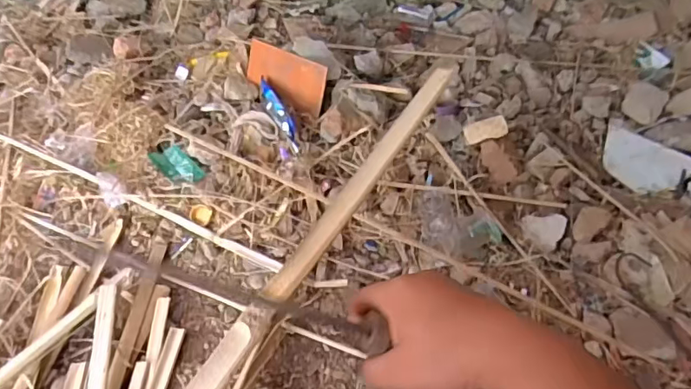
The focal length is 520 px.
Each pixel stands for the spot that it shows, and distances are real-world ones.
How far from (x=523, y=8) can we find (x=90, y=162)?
1.046 meters

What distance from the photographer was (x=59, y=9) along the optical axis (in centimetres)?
135.4

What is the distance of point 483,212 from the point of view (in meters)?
0.919

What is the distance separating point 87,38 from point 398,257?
0.904 m

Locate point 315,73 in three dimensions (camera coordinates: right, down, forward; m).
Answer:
(-0.059, -0.238, 1.026)

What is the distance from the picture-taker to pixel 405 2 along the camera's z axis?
1339 mm

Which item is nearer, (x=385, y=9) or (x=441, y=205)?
(x=441, y=205)

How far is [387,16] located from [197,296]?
0.841 meters

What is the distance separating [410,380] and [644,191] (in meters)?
0.807

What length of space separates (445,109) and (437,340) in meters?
0.792

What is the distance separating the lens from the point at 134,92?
3.656ft

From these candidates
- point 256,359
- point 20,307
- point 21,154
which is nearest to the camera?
point 256,359

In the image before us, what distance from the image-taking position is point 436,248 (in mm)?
887

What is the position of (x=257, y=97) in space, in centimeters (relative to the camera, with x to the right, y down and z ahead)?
(-18.3, -20.1, 108.3)

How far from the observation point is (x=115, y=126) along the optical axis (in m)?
1.036

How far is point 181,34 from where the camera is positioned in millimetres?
1288

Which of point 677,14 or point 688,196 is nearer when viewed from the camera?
point 688,196

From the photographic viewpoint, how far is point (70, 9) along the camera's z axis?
1348mm

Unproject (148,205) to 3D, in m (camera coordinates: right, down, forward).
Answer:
(-0.360, 0.020, 0.956)

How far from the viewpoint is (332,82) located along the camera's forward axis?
1081mm

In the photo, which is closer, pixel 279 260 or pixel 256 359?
pixel 256 359

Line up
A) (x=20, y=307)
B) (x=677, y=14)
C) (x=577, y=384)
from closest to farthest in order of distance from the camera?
(x=577, y=384), (x=20, y=307), (x=677, y=14)

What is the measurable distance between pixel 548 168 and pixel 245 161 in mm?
563
